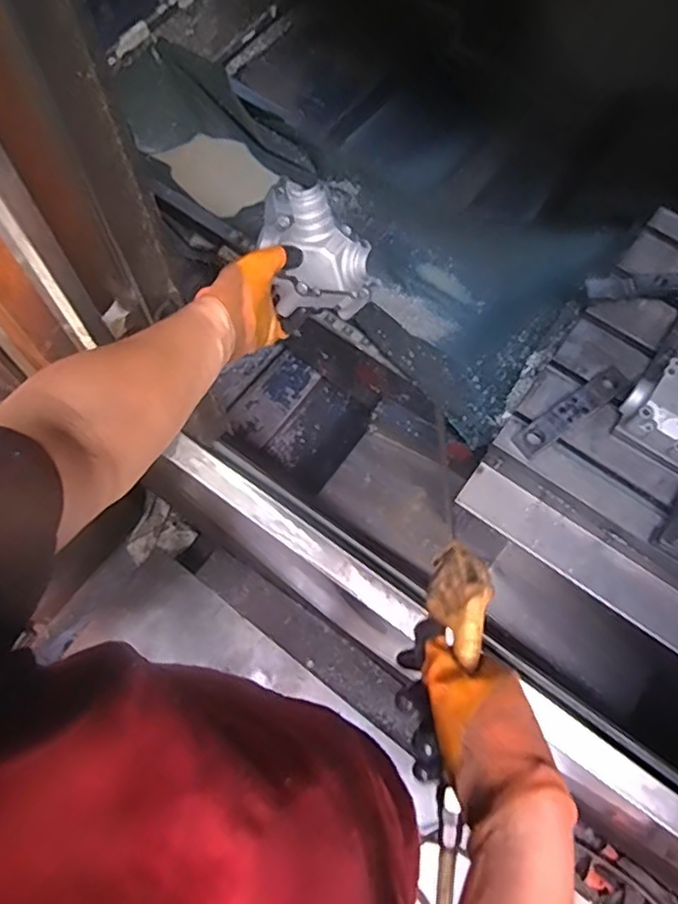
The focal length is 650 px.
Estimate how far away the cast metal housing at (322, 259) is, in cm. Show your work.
Edge pixels: (288, 180), (288, 318)
True size ≈ 15.4 cm
Size in pixels = 318 − 180 = 138 px
Depth = focal length × true size ÷ size in pixels = 650 × 15.4 ÷ 138 = 72.5 cm
